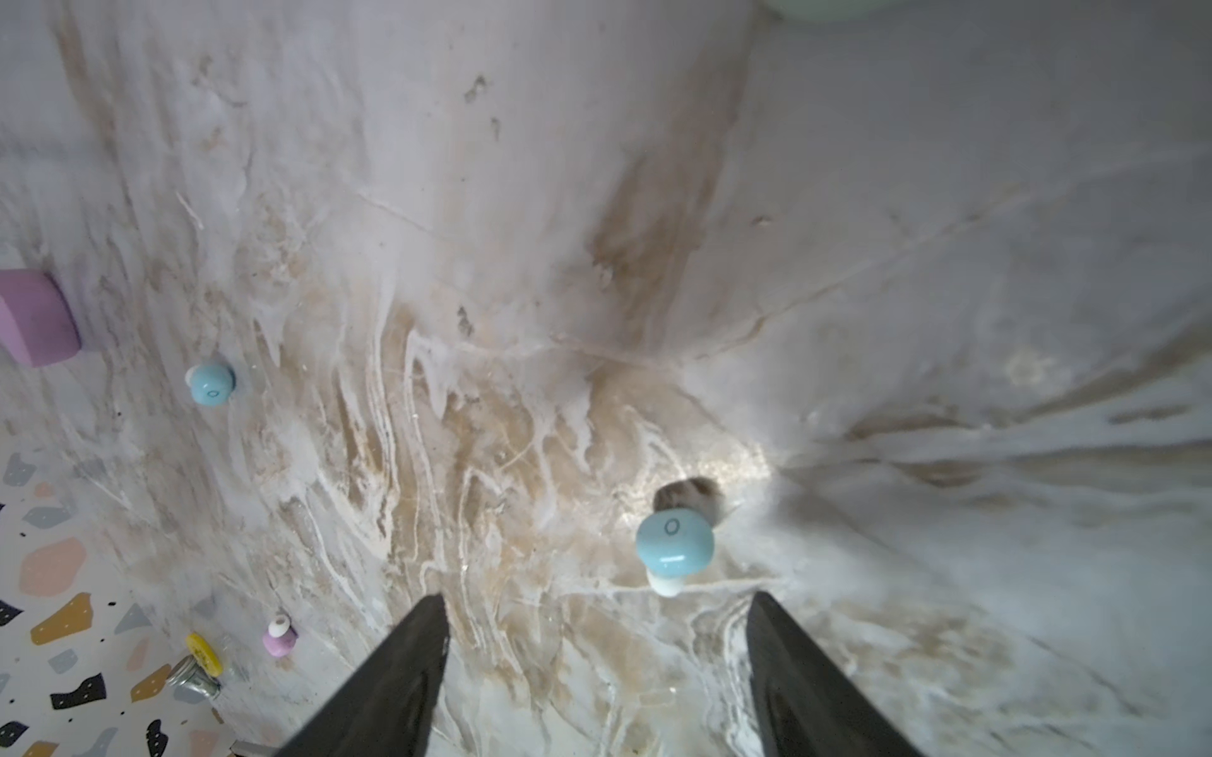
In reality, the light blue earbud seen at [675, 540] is 2.0 cm wide.
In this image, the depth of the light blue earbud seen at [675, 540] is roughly 10.8 cm.
